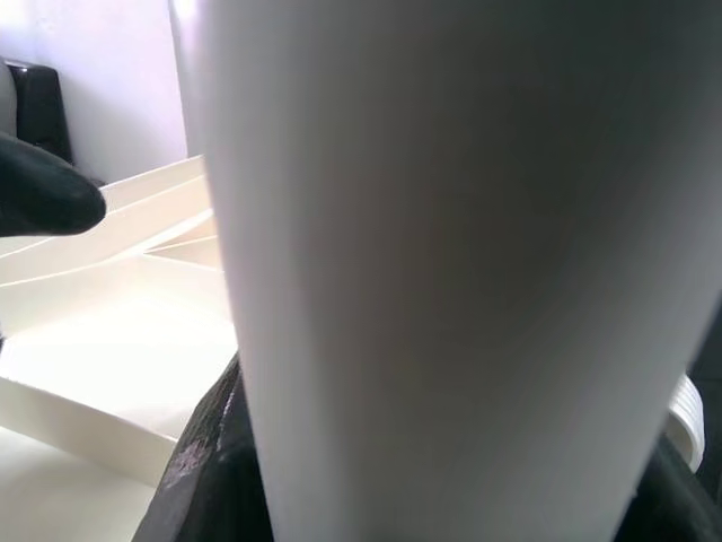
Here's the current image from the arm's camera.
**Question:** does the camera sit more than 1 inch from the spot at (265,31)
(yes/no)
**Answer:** Yes

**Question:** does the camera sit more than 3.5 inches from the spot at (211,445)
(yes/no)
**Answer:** No

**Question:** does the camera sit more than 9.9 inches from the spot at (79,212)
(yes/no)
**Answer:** No

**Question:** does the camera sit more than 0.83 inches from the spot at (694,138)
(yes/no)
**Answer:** Yes

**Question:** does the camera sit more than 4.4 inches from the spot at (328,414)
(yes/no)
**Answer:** No

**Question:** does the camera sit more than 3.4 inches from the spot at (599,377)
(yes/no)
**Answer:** No

